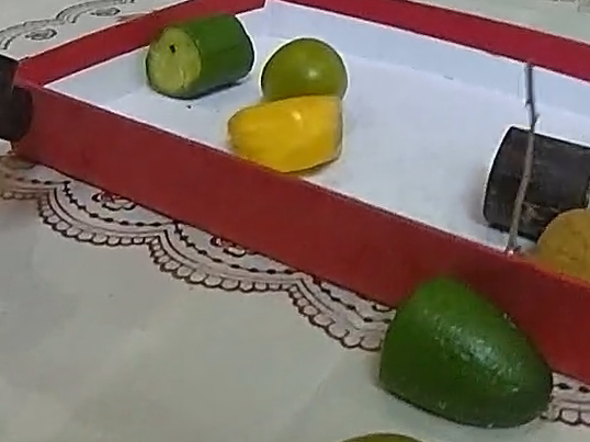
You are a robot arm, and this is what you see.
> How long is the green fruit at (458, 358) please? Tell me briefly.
Best guess, 1.7 inches.
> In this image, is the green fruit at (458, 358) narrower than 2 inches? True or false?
True.
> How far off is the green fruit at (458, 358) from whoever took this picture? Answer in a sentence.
Its depth is about 7.5 inches.
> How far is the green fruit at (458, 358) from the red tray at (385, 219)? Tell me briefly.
approx 1.9 inches
